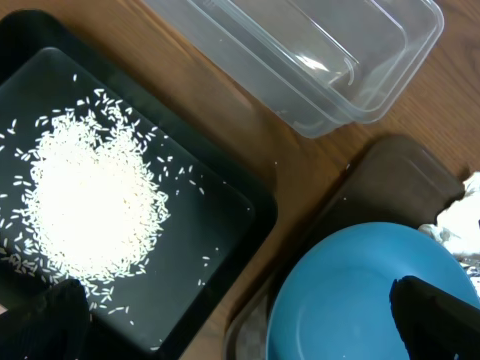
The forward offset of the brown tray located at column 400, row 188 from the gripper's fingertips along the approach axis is 9.2 in.
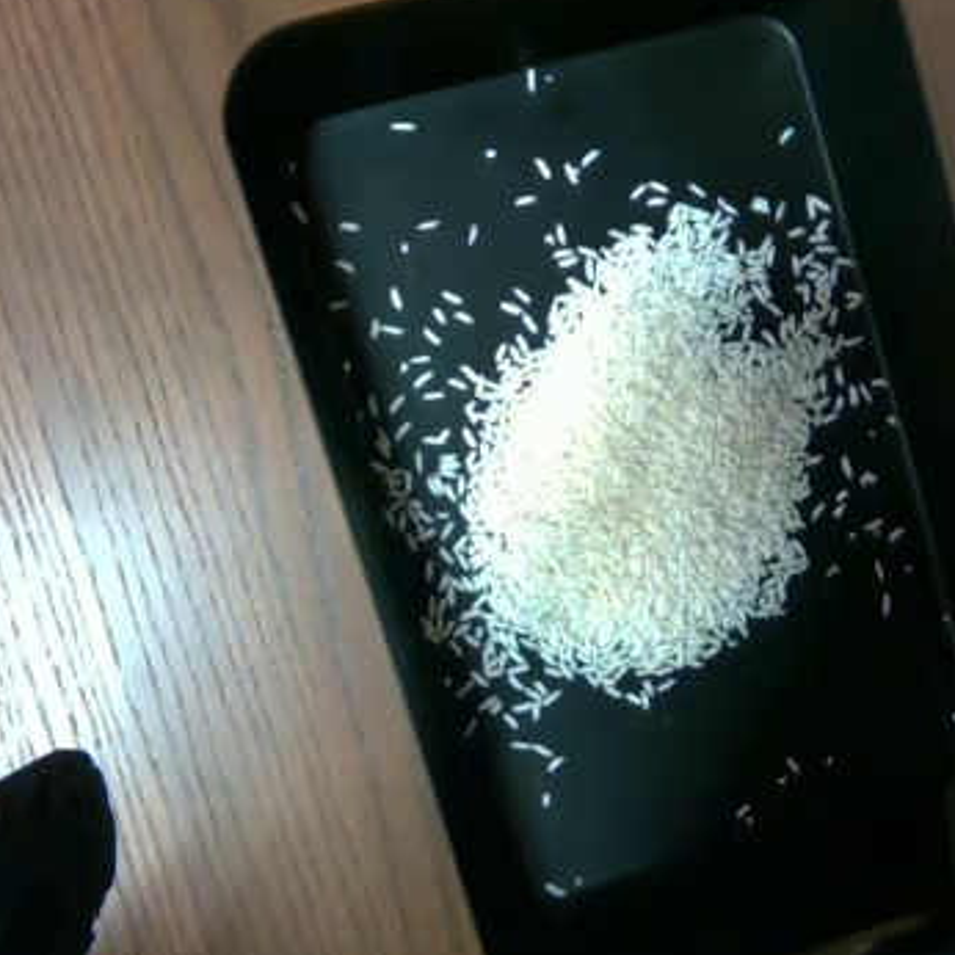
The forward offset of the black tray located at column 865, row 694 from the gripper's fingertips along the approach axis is 6.3 in.
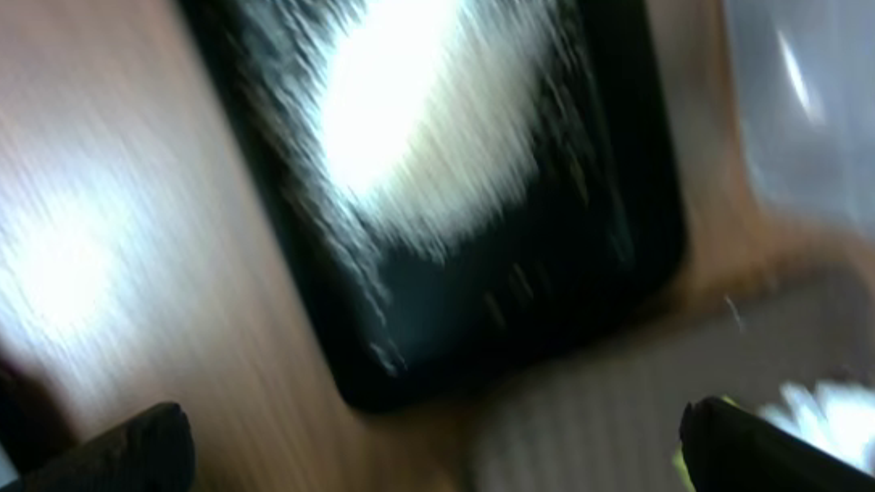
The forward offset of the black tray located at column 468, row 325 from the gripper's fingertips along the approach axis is 6.4 in.
